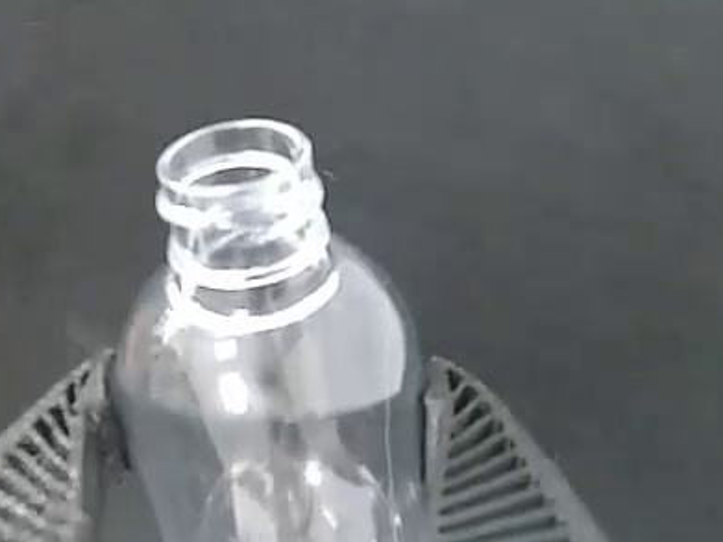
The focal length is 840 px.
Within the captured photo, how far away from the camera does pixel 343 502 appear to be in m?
0.119

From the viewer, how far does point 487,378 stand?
0.830ft

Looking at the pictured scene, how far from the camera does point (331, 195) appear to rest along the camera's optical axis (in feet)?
0.870

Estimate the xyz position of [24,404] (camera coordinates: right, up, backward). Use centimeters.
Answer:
(-9.6, -3.8, -23.1)

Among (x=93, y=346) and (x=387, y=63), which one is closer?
(x=93, y=346)

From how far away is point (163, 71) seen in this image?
272mm

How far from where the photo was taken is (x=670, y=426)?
256 mm

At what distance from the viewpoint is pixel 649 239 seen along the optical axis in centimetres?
27.5

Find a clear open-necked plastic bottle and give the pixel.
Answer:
(246, 215)

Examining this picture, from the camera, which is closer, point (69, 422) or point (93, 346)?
point (69, 422)

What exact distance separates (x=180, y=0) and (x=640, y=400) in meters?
0.194

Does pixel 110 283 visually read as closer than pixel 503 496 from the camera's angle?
No

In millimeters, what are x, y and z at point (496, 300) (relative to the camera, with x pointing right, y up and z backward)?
(41, -9, -261)

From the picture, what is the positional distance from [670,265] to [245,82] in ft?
0.479

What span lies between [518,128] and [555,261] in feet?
0.152

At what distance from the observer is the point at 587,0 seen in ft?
0.988

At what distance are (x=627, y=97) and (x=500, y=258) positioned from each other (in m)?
0.074

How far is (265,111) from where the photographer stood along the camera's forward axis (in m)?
0.272
